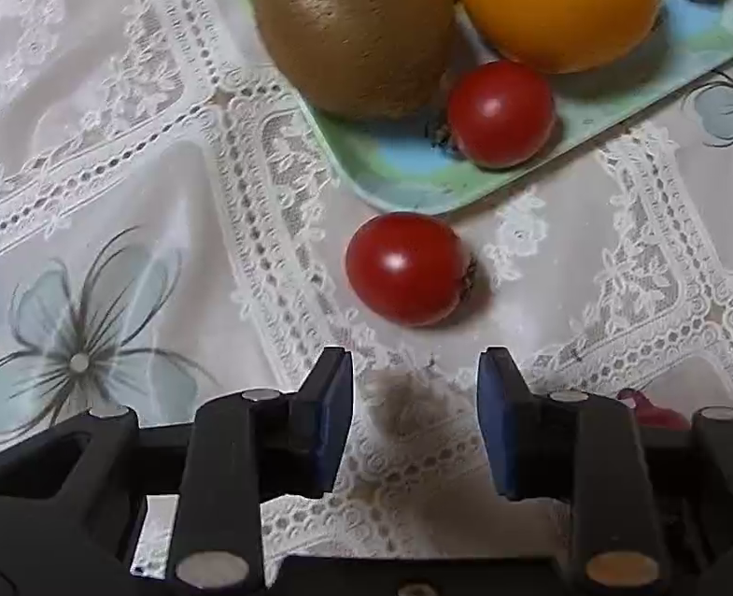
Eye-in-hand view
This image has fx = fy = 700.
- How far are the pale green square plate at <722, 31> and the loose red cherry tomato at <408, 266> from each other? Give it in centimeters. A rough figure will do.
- The distance is about 16 centimeters.
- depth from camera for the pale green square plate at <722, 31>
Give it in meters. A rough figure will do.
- Close to 0.23 meters.
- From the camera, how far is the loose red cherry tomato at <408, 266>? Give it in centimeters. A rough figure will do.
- 19 centimeters, roughly.
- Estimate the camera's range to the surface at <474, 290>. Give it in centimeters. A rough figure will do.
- The surface at <474, 290> sits about 22 centimeters away.
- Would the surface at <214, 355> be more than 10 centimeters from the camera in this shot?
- Yes.
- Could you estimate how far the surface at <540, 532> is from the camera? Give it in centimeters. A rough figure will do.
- The depth is 19 centimeters.
